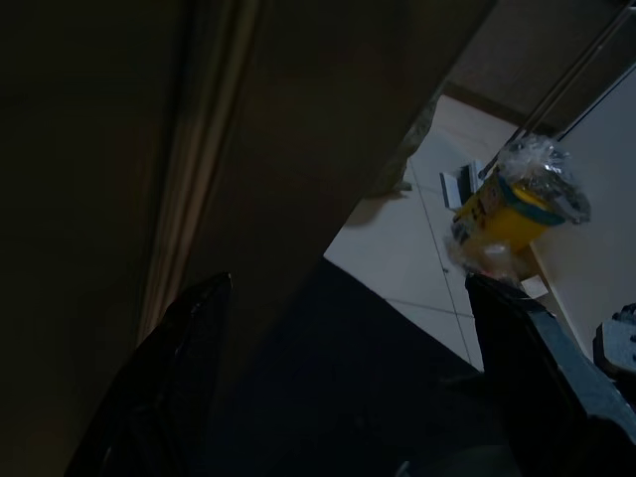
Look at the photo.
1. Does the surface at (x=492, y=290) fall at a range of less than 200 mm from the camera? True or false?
True.
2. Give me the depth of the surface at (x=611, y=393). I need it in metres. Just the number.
0.066
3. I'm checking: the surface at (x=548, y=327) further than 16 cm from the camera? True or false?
False.
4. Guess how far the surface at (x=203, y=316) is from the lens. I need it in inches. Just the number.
3.5
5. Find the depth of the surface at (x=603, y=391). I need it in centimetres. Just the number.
6.6
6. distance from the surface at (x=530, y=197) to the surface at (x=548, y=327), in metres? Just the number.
1.219
